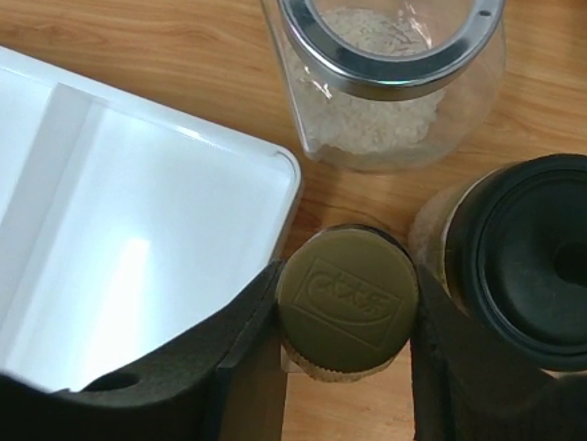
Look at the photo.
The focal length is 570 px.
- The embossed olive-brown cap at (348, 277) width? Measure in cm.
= 2.8
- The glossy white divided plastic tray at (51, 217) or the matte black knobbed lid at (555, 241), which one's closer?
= matte black knobbed lid
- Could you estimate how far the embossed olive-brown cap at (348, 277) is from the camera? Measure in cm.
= 11.3
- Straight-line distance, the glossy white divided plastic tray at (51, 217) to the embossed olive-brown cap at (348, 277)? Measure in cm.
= 19.7
